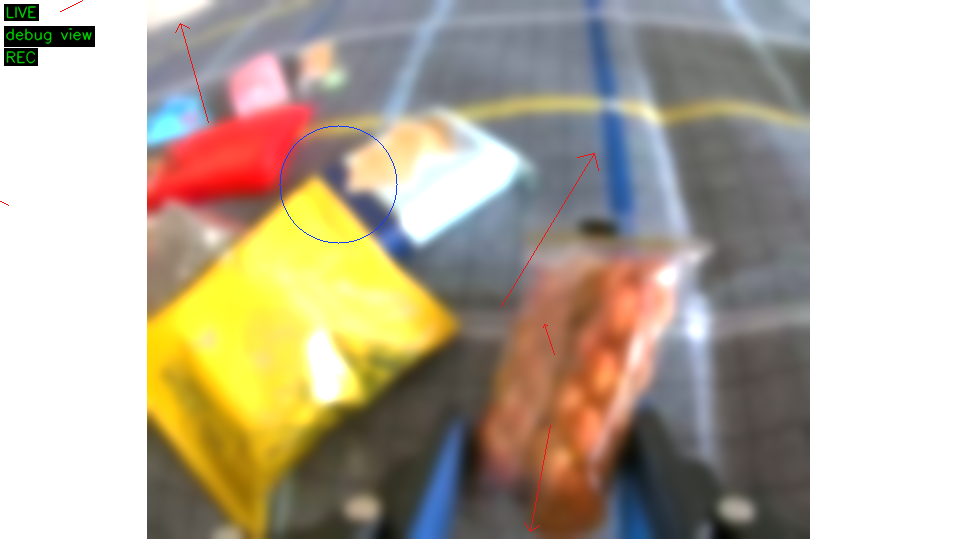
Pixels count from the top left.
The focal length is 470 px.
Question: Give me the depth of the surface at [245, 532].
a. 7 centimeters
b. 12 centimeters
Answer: a

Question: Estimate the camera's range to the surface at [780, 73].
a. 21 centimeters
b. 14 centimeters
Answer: a

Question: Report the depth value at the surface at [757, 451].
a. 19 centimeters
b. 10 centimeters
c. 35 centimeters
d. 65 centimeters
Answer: b

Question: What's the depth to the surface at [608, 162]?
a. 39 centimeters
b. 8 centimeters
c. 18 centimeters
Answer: c

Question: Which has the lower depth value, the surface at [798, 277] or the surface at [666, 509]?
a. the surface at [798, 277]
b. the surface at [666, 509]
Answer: b

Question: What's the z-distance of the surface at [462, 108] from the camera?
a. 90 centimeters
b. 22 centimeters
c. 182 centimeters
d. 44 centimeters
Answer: b

